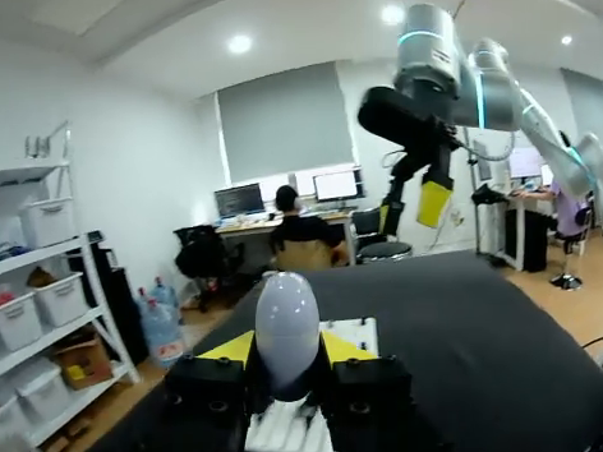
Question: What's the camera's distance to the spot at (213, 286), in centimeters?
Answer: Around 230.2 cm.

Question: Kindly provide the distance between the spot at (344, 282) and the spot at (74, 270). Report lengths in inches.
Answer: Around 68.8 in.

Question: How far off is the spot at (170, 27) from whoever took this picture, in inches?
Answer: Around 58.9 in.

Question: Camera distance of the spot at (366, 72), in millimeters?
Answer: Around 2685 mm.

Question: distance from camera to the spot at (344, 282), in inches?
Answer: Around 27.4 in.

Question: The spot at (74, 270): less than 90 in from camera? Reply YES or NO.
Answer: YES.

